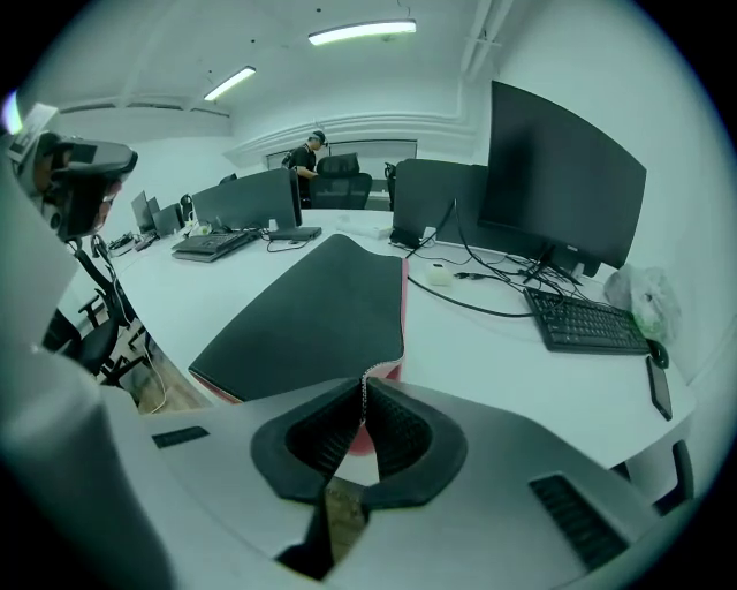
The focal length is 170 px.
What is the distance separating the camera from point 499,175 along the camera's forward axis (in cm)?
29.5

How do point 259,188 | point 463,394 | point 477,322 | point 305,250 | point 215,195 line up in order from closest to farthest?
point 463,394 → point 477,322 → point 305,250 → point 259,188 → point 215,195

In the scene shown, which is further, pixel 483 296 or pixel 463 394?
pixel 483 296

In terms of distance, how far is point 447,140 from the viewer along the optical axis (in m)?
2.35

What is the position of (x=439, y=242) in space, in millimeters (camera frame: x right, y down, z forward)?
(237, -160, 532)

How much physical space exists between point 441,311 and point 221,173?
535.9cm

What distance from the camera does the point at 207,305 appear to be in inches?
10.87

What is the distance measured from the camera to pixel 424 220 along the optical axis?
505 mm

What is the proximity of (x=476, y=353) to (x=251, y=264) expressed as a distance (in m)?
0.53

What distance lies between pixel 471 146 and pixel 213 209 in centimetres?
373.4

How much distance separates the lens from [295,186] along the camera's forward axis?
0.59 meters

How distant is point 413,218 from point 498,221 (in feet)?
0.80

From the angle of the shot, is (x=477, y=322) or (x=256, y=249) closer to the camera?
(x=477, y=322)

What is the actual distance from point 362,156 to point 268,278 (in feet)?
12.40

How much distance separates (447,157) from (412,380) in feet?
12.18

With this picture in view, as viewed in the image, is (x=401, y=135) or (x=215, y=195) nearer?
(x=215, y=195)

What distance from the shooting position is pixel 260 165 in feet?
11.05

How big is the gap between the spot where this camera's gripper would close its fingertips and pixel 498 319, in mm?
274

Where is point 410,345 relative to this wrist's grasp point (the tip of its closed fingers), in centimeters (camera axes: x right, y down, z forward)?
(6.6, 1.8, 11.8)

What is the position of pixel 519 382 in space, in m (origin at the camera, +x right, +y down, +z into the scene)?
(0.192, 0.112, 0.162)

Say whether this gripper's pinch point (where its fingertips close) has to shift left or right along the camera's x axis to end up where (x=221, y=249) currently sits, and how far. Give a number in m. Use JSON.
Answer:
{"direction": "left", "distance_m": 0.453}

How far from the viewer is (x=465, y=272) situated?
387 millimetres

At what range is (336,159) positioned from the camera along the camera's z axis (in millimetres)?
1094

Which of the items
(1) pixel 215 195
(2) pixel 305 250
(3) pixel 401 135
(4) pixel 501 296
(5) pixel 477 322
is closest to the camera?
(5) pixel 477 322

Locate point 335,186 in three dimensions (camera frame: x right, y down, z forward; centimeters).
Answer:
(-22.7, -79.3, 118.3)

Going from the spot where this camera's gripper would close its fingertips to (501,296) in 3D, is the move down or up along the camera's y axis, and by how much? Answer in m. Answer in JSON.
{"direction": "up", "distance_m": 0.043}

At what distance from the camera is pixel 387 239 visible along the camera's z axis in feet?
1.90
